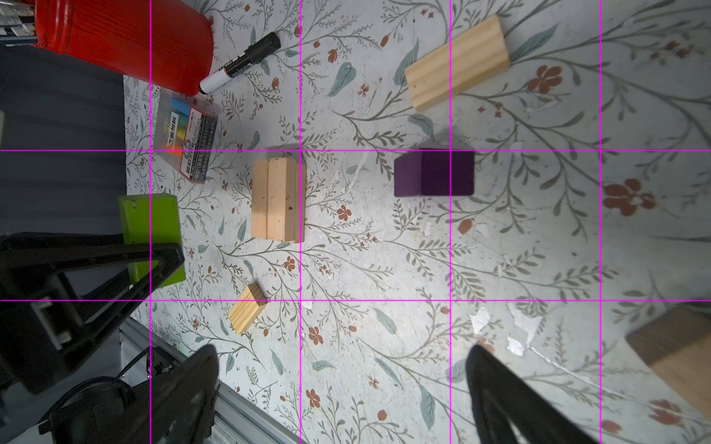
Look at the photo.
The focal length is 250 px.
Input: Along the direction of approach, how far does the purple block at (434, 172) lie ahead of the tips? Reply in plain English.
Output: I'd say 97 mm.
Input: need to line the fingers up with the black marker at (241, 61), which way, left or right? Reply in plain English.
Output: Going by the photo, left.
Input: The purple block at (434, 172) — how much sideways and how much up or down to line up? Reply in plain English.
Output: That's 63 mm right and 38 mm up.
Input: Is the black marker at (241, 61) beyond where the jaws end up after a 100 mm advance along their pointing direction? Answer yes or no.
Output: yes
